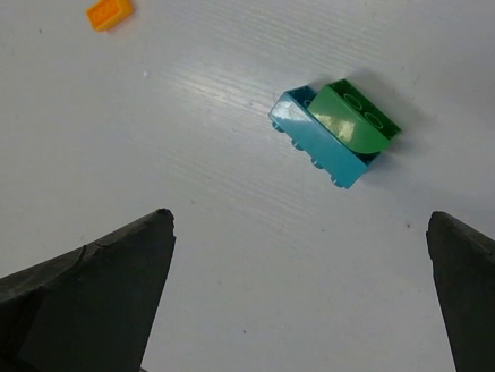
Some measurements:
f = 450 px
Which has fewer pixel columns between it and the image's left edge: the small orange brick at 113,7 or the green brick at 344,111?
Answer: the small orange brick
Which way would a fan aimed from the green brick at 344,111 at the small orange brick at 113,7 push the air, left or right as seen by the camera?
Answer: left
